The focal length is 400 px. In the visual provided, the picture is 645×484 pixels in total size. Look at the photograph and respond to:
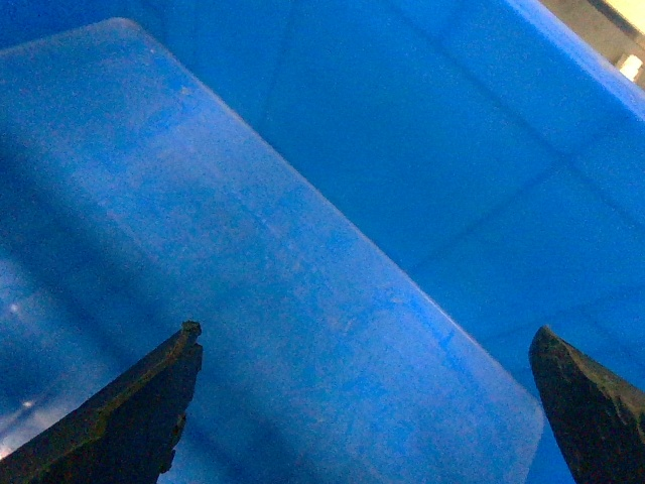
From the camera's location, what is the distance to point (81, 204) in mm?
228

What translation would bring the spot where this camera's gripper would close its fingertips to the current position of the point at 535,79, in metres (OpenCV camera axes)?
(0.071, -0.088, 0.053)

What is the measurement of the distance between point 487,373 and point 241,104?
243 millimetres

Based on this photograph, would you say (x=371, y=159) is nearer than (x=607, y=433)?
No

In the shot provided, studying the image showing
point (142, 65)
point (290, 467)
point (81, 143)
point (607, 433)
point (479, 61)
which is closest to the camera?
point (607, 433)

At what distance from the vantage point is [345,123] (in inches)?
8.90

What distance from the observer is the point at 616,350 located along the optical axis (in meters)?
0.204

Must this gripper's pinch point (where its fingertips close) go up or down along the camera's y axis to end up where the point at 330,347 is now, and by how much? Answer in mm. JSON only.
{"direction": "down", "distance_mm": 35}

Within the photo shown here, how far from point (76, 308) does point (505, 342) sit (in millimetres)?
246

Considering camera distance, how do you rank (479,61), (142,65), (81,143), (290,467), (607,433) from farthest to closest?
(142,65) → (81,143) → (290,467) → (479,61) → (607,433)

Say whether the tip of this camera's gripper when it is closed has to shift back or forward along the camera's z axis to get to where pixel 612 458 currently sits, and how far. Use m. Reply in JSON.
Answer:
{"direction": "back", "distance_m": 0.027}

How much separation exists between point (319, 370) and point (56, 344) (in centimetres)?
13.5

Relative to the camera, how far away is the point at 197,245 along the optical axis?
0.239 metres

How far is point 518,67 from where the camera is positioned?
0.155 meters

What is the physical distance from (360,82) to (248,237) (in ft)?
0.366

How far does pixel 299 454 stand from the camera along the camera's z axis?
0.211m

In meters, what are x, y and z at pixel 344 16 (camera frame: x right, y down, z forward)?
(0.007, -0.108, 0.188)

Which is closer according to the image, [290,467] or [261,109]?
[290,467]

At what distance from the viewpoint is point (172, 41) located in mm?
278

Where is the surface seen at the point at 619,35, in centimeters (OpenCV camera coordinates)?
(46.1, -33.8, 63.7)

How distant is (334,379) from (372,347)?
0.104 ft

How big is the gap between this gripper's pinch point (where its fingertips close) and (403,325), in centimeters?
16.5

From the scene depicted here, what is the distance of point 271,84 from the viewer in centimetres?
24.4

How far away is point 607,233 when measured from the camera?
6.79 inches

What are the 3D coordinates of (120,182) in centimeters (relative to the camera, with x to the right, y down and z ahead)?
(-12.3, -4.0, 23.9)

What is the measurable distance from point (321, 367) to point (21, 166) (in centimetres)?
20.3
